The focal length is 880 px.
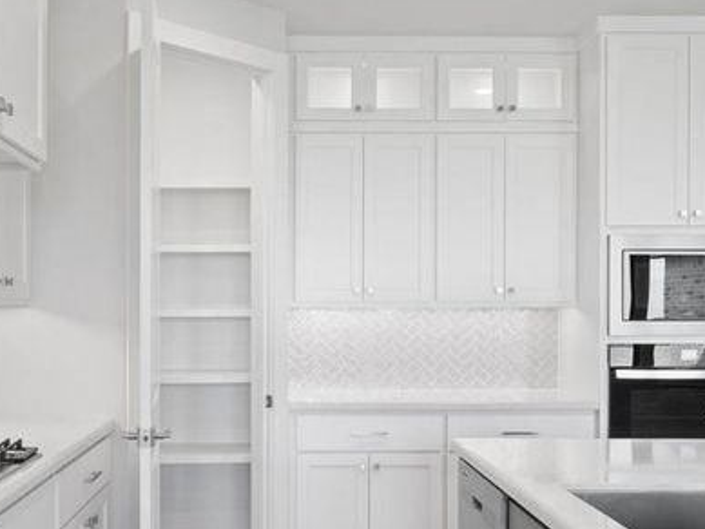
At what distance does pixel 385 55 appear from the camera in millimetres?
4483

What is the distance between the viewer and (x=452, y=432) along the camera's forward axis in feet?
13.7

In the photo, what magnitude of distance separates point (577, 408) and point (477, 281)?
2.58 feet

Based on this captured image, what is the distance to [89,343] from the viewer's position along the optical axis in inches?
128

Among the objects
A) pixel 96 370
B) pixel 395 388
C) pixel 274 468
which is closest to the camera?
pixel 96 370

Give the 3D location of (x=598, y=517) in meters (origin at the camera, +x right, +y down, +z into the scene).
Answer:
(0.50, 0.52, 1.81)

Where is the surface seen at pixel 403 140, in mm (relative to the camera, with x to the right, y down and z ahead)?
(247, -614, 4462)

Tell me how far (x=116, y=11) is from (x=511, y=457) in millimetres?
2223

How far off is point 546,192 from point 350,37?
4.10ft

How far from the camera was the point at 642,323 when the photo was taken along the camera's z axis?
4217mm

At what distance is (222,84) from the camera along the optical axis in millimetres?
4763

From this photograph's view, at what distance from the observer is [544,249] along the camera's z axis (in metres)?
4.50

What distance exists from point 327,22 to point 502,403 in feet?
6.51

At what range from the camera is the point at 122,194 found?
330 cm

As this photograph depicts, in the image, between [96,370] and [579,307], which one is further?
[579,307]

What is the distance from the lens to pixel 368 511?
13.5 feet

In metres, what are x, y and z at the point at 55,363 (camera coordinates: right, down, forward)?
(-1.13, 0.37, 3.24)

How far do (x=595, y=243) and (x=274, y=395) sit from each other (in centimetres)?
169

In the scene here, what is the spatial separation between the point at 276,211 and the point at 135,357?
107cm

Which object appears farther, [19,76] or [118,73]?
[118,73]

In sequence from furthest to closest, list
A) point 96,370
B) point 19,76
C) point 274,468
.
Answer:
point 274,468
point 96,370
point 19,76

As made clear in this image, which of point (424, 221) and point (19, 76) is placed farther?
point (424, 221)

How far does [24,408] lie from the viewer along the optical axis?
321cm
